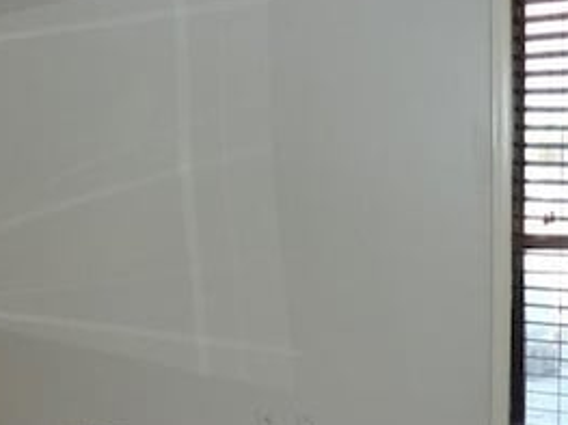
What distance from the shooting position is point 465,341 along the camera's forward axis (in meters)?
3.37

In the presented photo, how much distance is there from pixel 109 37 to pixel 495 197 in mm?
1495

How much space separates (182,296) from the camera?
3595mm

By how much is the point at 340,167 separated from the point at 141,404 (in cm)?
119

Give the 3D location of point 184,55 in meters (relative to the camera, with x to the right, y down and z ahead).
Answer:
(-0.36, -0.57, 3.53)

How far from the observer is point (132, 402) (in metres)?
3.69

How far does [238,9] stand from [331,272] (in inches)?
38.8

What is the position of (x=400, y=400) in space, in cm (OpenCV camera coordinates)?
(40, 65, 344)

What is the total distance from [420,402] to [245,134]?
1113 millimetres

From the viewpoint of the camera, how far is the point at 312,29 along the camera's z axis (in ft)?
11.2

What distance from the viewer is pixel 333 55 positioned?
3.41 m

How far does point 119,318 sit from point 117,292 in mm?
101

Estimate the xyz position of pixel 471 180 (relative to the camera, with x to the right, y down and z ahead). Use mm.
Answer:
(606, -104, 3316)

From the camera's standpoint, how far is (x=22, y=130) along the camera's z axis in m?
3.70

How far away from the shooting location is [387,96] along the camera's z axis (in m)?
3.37

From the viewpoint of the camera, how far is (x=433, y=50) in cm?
332

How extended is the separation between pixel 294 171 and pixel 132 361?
0.97 meters

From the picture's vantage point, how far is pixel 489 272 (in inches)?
131
